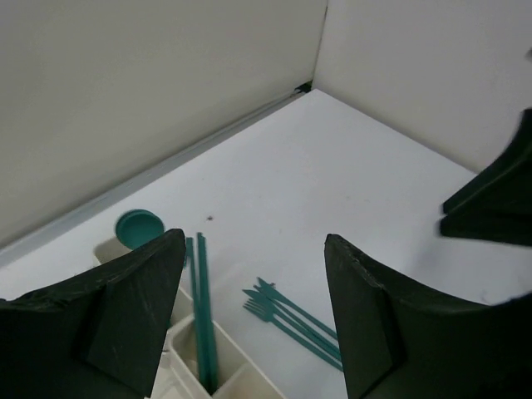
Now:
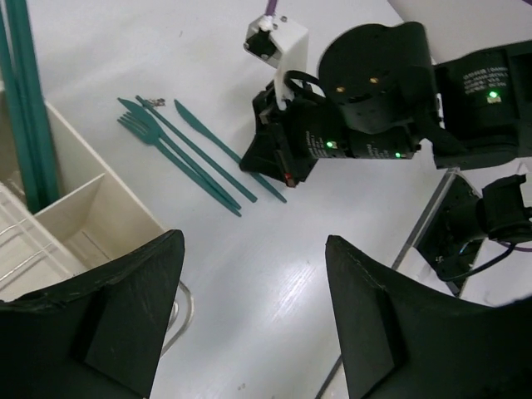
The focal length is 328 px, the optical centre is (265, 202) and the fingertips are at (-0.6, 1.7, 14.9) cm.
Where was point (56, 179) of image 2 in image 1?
[216, 368]
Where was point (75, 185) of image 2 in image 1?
[226, 372]
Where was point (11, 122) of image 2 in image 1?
[195, 336]
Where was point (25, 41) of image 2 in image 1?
[205, 282]
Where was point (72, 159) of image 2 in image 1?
[226, 356]
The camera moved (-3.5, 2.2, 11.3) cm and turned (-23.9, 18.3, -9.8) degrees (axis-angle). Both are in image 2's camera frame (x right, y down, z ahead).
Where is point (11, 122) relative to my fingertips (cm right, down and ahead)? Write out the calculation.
Same point in image 1: (195, 336)
Lens distortion: small
Corrected for the turn = (195, 336) rotated by (23.9, -18.3, 9.8) degrees = (70, 176)
Disparity in x = 70 − 11 = 59 px
Pixels from centre = 70 − 265 = -195 px
Depth = (focal length × move right − pixels from centre × move ahead) ÷ disparity = (328 × (-3.5) − (-195) × 11.3) ÷ 59 = (-1148 − (-2203.5)) ÷ 59 = 1055.5 ÷ 59 = 17.9 cm
Right of the camera ≈ -14.1 cm
Down from the camera ≈ -4.4 cm
Offset = (right, down, depth) − fingertips = (-14.1, -4.4, 17.9) − (-0.6, 1.7, 14.9) = (-13.5, -6.1, 3.0) cm
Between the fingers? no
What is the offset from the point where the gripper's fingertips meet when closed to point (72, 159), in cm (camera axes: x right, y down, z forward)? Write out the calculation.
Same point in image 1: (226, 356)
Lens distortion: small, but there's too little parallax to triangulate reliably
Depth by eye ≈ 19.2 cm
Right of the camera ≈ -11.5 cm
Down from the camera ≈ -2.6 cm
Offset = (right, down, depth) − fingertips = (-11.5, -2.6, 19.2) − (-0.6, 1.7, 14.9) = (-10.9, -4.3, 4.3) cm
Between the fingers? no
